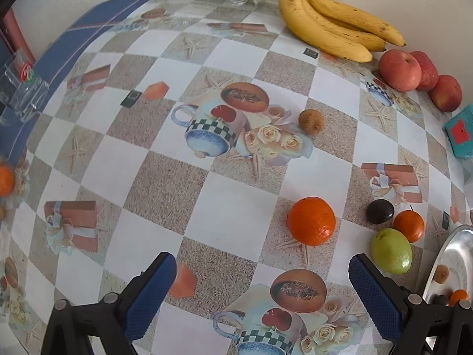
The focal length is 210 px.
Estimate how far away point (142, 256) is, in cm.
15.4
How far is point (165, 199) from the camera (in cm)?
17.0
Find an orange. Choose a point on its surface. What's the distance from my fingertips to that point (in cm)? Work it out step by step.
Where the fingertips would meet: at (260, 247), depth: about 13.1 cm
Orange: at (310, 219), depth: about 15.1 cm
Ahead = object depth - fingertip depth = 15.1 - 13.1 = 2.0 cm
Right of the fingertips: about 3.8 cm
Down from the fingertips: about -1.5 cm
Straight-line distance = sqrt(ahead^2 + right^2 + down^2) = sqrt(2.0^2 + 3.8^2 + (-1.5)^2) = 4.5 cm
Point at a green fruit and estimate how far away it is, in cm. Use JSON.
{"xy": [391, 248], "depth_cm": 15.5}
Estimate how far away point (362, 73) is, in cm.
25.1
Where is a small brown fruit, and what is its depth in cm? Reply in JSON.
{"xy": [310, 119], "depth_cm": 18.7}
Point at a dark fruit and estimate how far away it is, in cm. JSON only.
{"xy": [380, 210], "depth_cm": 17.6}
